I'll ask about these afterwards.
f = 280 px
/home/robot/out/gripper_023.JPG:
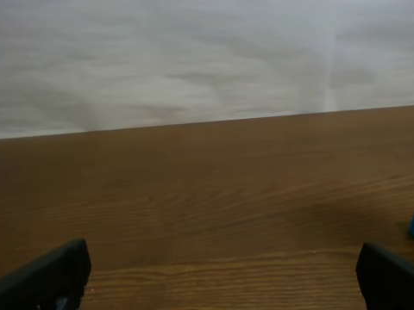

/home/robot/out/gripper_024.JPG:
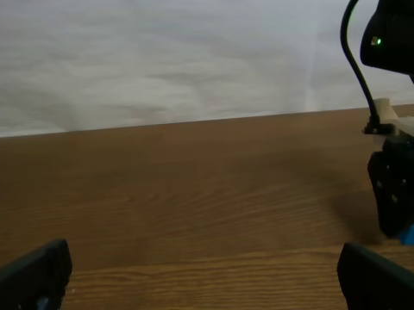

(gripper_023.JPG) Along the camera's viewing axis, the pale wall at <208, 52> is 56.5 cm out.
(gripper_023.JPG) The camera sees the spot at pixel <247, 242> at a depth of 32.2 cm.
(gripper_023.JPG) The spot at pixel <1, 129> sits 61.1 cm from the camera.
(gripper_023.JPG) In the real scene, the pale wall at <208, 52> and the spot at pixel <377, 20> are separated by 34.3 cm, point to point.
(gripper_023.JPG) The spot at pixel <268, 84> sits 60.3 cm from the camera.
